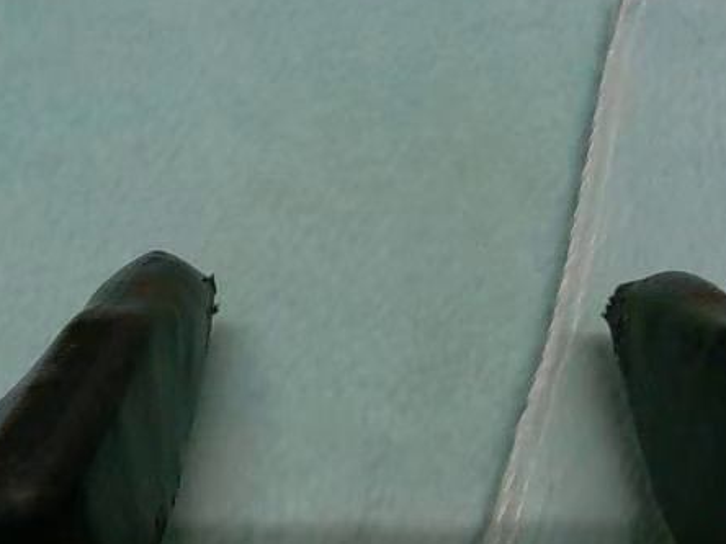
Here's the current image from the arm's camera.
camera to the point at (681, 268) distance pls Answer: approximately 12cm
camera to the point at (213, 211) distance pls Answer: approximately 12cm
camera to the point at (579, 46) distance pls Answer: approximately 14cm
camera to the point at (473, 38) distance pls Answer: approximately 14cm
